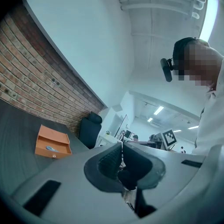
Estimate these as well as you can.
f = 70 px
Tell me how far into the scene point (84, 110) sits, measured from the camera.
roughly 1.14 meters

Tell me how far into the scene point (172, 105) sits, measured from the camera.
roughly 1.22 meters

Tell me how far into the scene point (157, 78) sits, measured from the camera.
roughly 1.51 meters

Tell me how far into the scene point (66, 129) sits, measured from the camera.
roughly 0.79 meters

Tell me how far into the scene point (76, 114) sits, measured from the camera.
roughly 1.02 meters

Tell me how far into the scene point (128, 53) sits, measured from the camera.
roughly 1.26 meters

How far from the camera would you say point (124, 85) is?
roughly 1.68 meters

